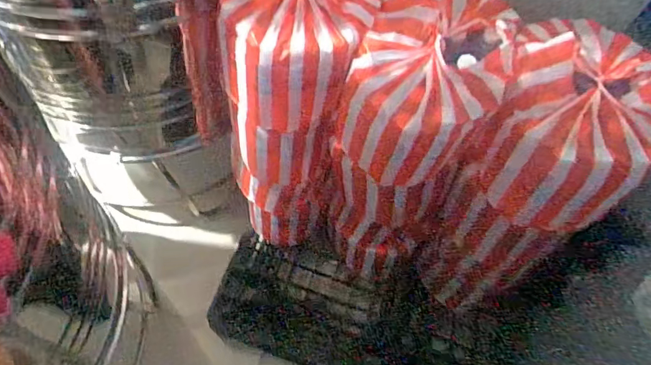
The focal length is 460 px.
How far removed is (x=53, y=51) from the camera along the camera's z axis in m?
0.980

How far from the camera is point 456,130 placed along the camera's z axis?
2.630 feet

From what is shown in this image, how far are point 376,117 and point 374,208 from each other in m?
0.302

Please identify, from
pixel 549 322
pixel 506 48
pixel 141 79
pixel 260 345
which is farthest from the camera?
pixel 260 345

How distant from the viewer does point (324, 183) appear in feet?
4.218

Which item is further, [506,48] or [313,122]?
[313,122]

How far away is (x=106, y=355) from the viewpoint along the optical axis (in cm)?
93.0

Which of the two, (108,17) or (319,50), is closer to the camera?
(319,50)

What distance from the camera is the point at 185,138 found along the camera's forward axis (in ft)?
4.385

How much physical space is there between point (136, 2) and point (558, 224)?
3.097 ft

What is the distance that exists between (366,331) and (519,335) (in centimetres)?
44.0

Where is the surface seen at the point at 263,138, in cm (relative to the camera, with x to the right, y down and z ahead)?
(-13.7, -9.6, 100.3)

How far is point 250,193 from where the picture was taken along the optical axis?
129.3 cm

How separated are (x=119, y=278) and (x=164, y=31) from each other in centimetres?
58.1

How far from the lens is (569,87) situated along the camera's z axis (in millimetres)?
781

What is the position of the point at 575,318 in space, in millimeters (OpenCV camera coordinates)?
(473, 259, 932)

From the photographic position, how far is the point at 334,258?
139.8cm

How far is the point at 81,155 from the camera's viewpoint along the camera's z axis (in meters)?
1.523

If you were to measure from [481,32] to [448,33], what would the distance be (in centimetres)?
5.4

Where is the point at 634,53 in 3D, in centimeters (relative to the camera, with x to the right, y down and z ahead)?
(52.8, -22.4, 83.4)

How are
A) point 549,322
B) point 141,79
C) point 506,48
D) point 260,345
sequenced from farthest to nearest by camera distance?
1. point 260,345
2. point 141,79
3. point 549,322
4. point 506,48

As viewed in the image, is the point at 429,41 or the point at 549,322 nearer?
the point at 429,41

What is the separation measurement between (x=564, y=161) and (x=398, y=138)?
0.910 feet
